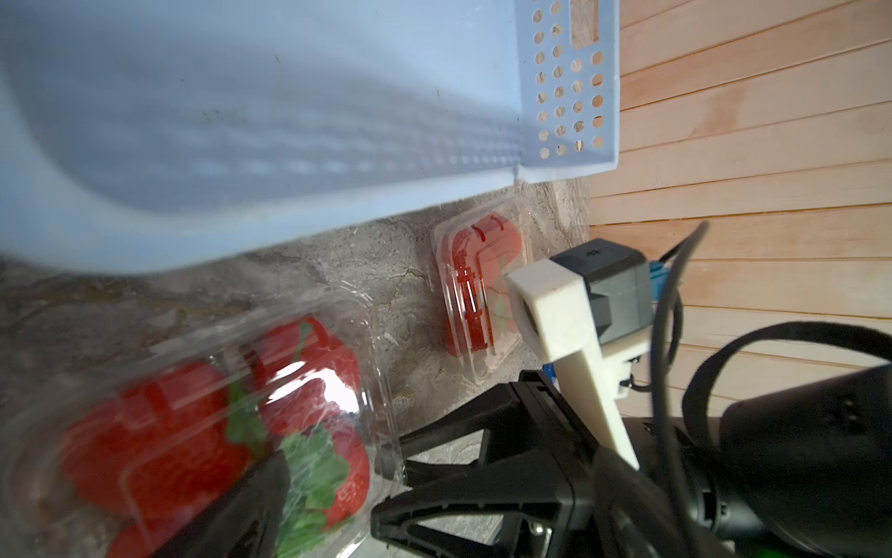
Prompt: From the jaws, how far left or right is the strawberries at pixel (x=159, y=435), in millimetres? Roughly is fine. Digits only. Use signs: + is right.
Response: -75

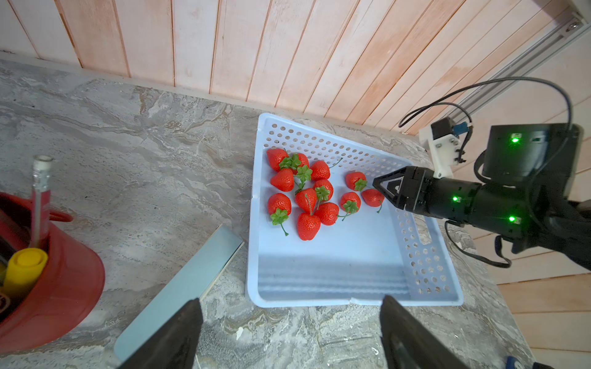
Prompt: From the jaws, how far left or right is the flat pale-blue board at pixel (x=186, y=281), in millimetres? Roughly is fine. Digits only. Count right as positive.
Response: -104

